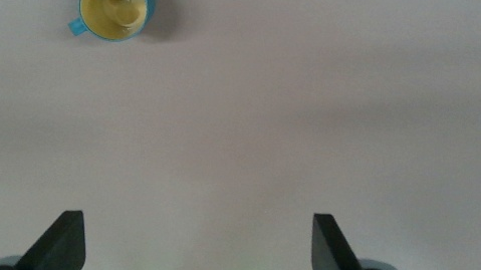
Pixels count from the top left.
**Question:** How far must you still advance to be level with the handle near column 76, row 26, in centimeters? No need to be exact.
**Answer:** About 34 centimeters.

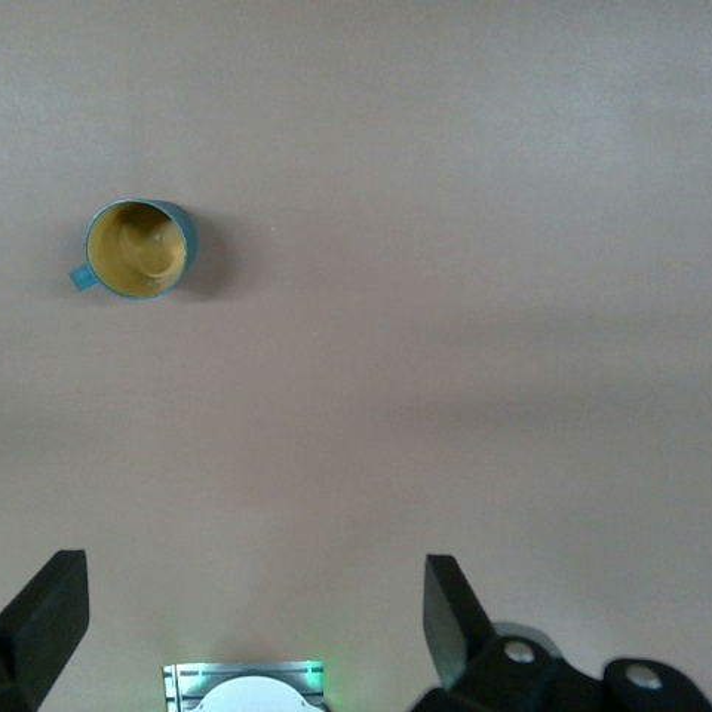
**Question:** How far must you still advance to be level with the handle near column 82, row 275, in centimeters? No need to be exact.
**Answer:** About 33 centimeters.

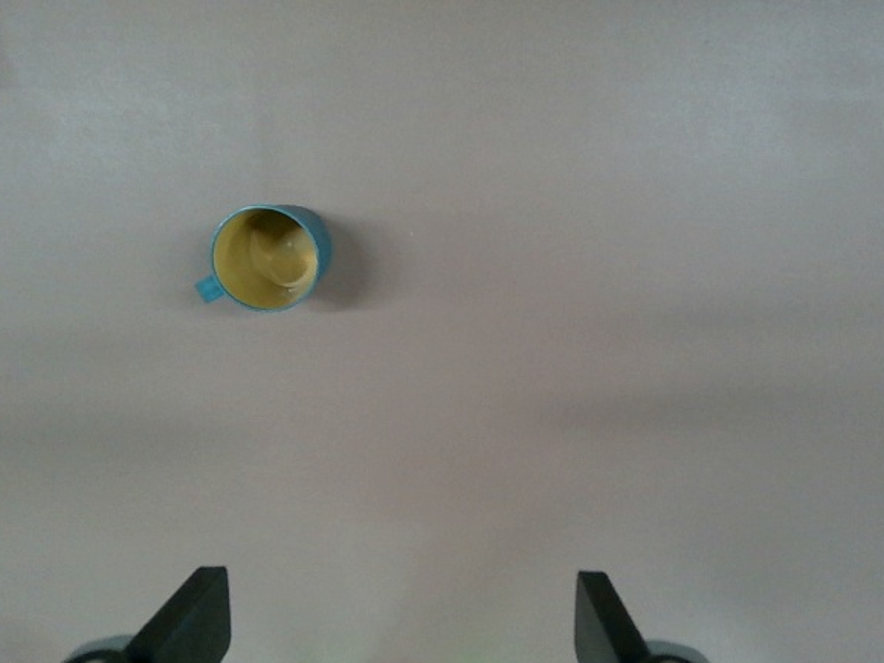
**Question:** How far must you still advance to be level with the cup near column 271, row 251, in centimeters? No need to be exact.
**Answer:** About 39 centimeters.

